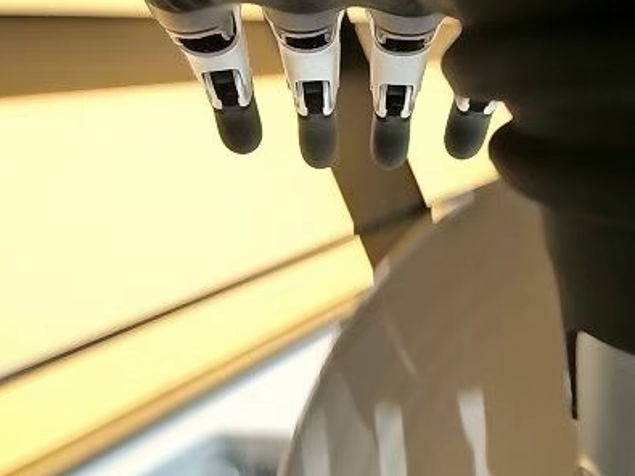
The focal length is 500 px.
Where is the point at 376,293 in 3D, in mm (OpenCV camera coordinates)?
(16, 15, 136)

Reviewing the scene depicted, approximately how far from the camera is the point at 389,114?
0.157 meters

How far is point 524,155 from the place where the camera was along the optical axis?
6.2 cm

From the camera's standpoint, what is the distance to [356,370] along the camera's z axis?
0.130m

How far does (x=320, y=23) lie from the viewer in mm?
112

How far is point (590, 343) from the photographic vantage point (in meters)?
0.067

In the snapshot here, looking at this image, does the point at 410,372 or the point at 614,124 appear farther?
the point at 410,372

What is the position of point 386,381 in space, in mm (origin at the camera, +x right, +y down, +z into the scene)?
(19, 40, 136)

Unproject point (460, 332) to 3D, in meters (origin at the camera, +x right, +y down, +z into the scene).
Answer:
(0.042, 0.028, 0.144)

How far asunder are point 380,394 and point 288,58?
99 millimetres

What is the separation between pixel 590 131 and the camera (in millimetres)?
55

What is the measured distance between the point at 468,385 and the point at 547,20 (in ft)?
0.369

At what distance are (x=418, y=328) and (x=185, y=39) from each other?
0.096 meters

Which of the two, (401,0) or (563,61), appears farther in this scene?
(401,0)

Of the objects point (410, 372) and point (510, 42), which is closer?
point (510, 42)

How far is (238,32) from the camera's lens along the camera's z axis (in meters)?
0.131

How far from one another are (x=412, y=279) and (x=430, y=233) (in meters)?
0.016

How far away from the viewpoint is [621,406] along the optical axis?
6.8 cm

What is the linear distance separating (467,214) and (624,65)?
0.101m

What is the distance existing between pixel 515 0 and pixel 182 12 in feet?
0.223

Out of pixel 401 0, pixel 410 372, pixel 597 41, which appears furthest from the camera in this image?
pixel 410 372

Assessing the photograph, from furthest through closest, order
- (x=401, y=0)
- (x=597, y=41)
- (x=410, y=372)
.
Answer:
(x=410, y=372), (x=401, y=0), (x=597, y=41)

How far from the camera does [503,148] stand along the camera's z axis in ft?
0.213
